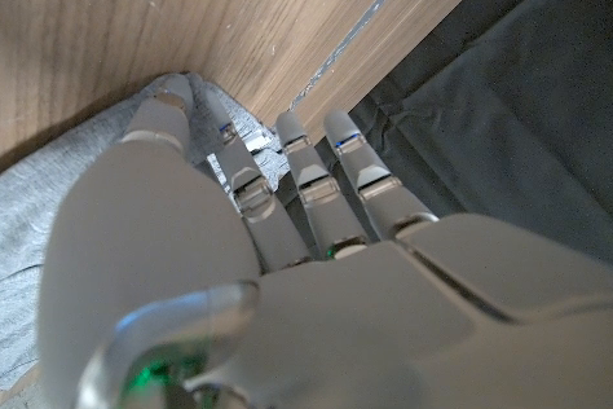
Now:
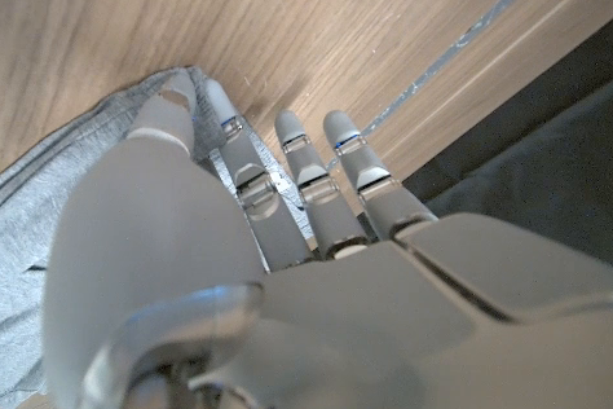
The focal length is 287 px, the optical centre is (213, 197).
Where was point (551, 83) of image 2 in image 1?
out of view
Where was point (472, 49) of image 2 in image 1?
out of view
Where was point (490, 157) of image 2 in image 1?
[509, 8]
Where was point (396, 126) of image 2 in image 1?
out of view
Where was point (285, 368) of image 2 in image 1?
moved
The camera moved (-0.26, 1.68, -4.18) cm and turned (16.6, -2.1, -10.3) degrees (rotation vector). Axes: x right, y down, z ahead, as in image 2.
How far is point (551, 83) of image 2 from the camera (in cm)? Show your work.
Same point in image 1: out of view, so can't triangulate
Estimated depth ≈ 38.4 cm
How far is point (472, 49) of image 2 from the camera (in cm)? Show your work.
Same point in image 1: out of view, so can't triangulate
Estimated depth ≈ 26.0 cm
